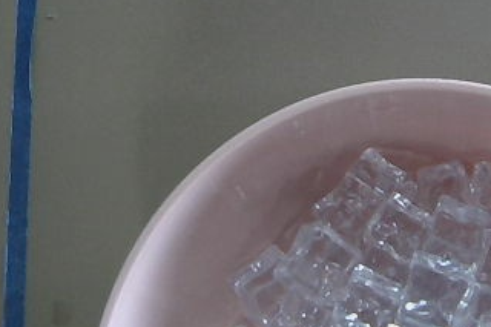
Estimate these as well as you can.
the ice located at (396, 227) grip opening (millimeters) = 20
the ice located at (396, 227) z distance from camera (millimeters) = 268
